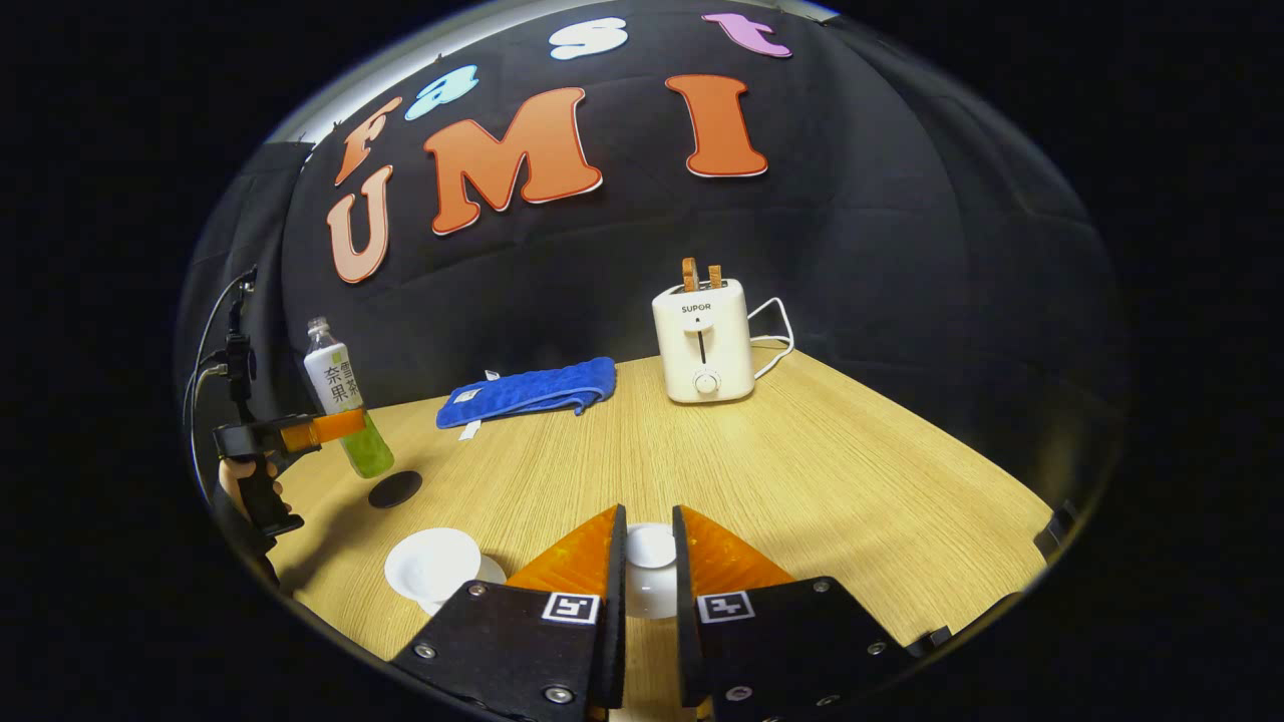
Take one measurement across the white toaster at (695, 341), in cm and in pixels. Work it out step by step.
Actual span ≈ 12.0 cm
Endpoints: (659, 348), (749, 333)
Span in pixels = sqrt((749 - 659)^2 + (348 - 333)^2) = 91 px
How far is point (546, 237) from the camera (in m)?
0.543
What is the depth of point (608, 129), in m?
0.437
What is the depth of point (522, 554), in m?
0.204
